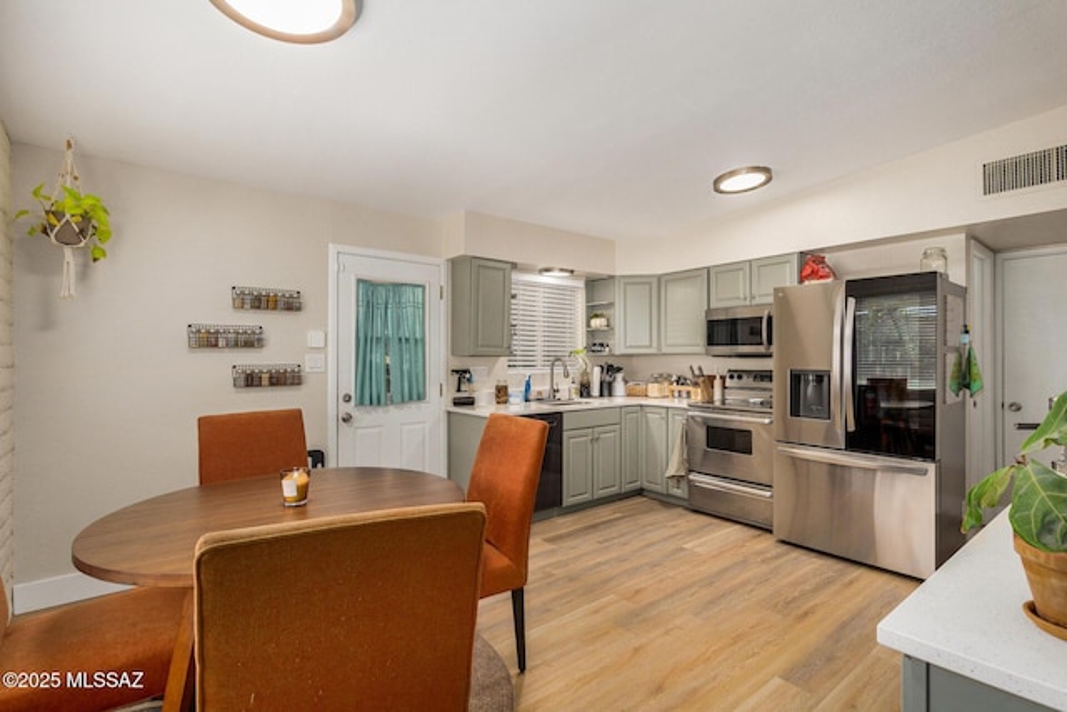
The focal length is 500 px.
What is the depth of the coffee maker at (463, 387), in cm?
416.4
